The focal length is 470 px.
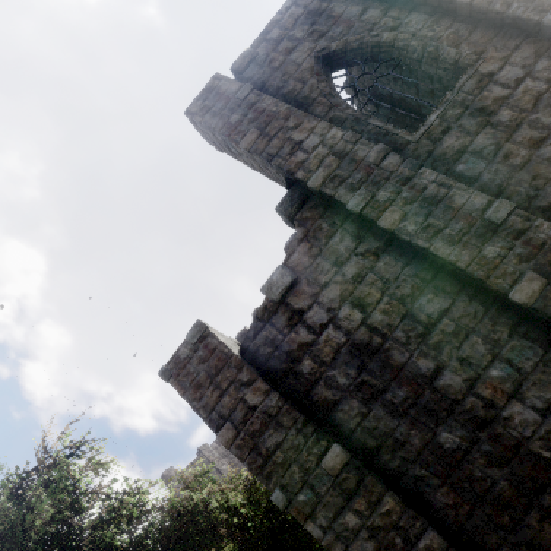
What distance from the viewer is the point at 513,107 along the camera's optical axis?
8.77 meters

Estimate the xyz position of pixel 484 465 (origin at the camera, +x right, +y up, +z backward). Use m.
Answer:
(3.00, -2.76, -7.26)

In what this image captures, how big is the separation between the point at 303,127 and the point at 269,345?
4520 mm

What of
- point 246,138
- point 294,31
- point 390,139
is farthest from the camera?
point 294,31

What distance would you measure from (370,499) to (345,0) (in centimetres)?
1038

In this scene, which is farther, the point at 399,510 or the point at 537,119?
the point at 537,119

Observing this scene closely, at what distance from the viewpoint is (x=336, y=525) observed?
24.0 feet

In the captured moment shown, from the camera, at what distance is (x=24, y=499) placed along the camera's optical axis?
8798 millimetres

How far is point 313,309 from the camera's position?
8.75 metres

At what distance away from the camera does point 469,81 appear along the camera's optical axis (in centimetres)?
922

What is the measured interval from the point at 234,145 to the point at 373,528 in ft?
25.7

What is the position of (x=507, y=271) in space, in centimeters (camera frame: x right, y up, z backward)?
(353, 8, -761)

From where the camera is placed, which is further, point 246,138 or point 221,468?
point 221,468

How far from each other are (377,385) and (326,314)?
1472 millimetres

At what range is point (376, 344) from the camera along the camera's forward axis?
8.21 metres

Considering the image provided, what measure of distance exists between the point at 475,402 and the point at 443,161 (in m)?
4.22

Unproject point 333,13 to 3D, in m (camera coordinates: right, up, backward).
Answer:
(1.33, 6.09, -10.88)

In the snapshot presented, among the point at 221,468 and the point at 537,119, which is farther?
the point at 221,468

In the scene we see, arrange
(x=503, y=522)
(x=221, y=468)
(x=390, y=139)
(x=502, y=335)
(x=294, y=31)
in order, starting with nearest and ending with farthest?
1. (x=503, y=522)
2. (x=502, y=335)
3. (x=390, y=139)
4. (x=294, y=31)
5. (x=221, y=468)

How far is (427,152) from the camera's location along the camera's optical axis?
29.5ft

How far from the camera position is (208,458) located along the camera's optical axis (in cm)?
5229

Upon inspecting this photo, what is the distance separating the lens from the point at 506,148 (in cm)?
856

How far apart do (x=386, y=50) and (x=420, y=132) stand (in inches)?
96.8
